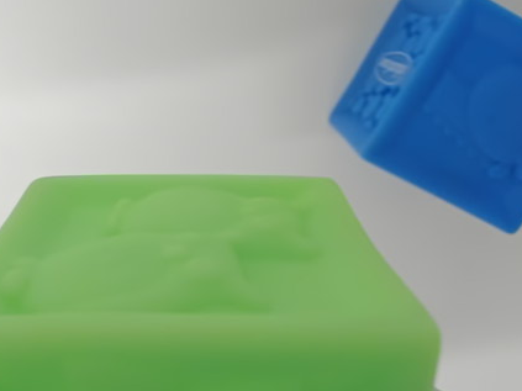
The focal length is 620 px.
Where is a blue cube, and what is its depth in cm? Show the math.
Pixel: (458, 101)
Endpoints: (419, 186), (520, 18)
Size in pixels = √((520 − 419)² + (186 − 18)²) = 196 px
Real size ≈ 5.3 cm
Distance = focal length × real size ÷ size in pixels = 620 × 5.3 ÷ 196 = 16.8 cm
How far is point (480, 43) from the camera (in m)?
0.17
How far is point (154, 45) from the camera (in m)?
0.22
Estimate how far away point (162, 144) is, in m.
0.23
